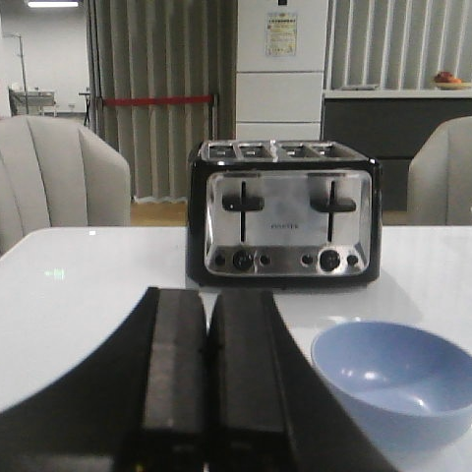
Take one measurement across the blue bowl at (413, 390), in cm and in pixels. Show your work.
Actual size ~ 13.0 cm
Opposite edges: (360, 322), (453, 439)
Size in the image = sqrt((453 - 360)**2 + (439 - 322)**2) = 149 px
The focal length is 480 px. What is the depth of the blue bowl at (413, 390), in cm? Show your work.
Distance from the camera = focal length * actual size / size in the image = 480 * 13.0 / 149 = 41.9 cm
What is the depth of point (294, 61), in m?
3.049
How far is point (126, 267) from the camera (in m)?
0.734
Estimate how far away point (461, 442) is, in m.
0.383
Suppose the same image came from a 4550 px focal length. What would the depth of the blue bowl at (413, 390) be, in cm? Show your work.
Distance from the camera = focal length * actual size / size in the image = 4550 * 13.0 / 149 = 397.0 cm
